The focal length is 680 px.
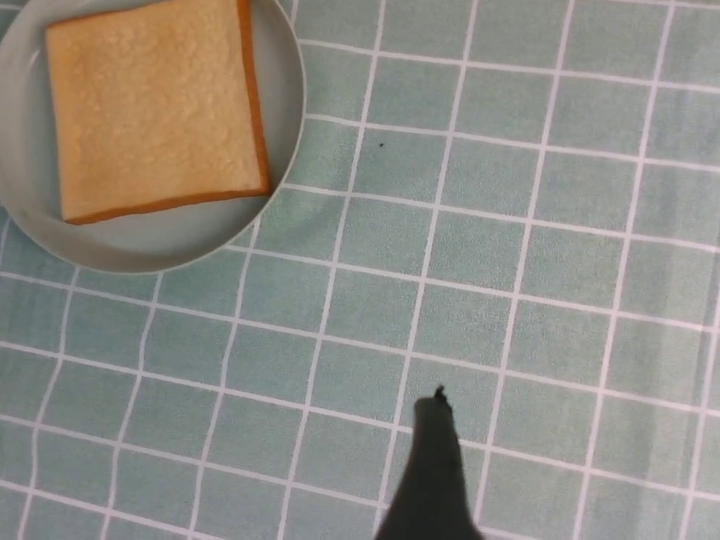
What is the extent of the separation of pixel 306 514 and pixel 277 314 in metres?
0.10

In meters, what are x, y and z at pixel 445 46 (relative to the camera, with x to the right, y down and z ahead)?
(0.046, -0.119, 0.368)

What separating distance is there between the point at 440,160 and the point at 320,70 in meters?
0.08

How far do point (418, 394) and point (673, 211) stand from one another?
0.509 feet

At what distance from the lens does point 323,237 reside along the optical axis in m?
0.36

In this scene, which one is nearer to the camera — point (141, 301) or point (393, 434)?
point (393, 434)

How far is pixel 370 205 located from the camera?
1.192ft

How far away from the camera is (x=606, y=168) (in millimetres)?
350

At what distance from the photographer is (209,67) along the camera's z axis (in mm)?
361

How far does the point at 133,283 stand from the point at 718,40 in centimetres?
32.9

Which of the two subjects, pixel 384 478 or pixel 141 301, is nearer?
pixel 384 478

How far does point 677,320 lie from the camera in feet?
1.11

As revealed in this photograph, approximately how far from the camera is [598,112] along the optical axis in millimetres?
353

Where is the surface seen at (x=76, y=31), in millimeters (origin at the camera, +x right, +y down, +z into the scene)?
(-158, -133, 378)

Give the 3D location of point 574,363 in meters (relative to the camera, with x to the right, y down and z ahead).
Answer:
(0.106, 0.046, 0.342)

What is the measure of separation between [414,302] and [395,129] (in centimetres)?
9.4

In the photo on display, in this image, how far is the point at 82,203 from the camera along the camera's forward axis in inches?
14.38

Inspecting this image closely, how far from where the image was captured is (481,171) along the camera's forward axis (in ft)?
1.17

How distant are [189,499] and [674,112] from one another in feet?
1.05

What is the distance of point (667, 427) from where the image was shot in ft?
1.09
